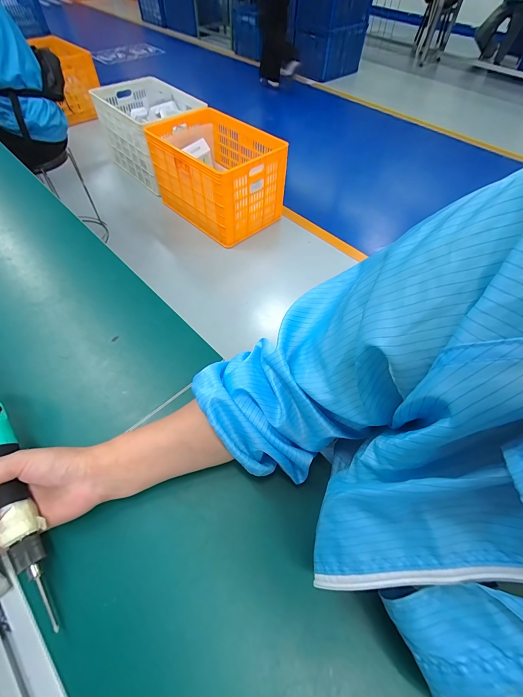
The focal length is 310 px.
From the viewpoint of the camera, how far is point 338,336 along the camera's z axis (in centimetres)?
24.5

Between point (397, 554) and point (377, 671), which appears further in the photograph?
point (377, 671)

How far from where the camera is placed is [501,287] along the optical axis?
13.3 centimetres

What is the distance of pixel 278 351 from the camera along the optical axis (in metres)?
0.297

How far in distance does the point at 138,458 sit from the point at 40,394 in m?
0.188

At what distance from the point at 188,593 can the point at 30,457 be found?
0.193 metres

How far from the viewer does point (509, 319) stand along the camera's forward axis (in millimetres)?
133

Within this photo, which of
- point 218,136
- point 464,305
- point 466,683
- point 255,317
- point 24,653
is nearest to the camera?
point 464,305

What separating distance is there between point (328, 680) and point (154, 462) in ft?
0.782

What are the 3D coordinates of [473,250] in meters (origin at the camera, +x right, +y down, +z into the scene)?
(0.102, -0.047, 0.149)

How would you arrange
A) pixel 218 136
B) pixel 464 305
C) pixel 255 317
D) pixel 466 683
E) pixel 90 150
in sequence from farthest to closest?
pixel 90 150 → pixel 218 136 → pixel 255 317 → pixel 466 683 → pixel 464 305

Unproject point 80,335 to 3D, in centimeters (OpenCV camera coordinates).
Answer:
(-26.3, -1.9, 44.7)

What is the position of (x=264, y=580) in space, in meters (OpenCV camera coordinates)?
(0.003, 0.222, 0.295)

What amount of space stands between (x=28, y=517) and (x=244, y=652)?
224mm

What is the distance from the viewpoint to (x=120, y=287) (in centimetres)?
49.2

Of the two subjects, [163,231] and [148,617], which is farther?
[163,231]

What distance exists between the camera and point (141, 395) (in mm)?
392

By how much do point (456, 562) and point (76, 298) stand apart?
21.51 inches

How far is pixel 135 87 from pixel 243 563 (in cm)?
248.3

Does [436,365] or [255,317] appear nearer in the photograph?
[436,365]

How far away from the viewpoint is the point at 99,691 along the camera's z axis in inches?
9.86

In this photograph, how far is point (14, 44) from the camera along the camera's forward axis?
101.1 cm

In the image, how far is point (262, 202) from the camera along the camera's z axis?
1.555 metres
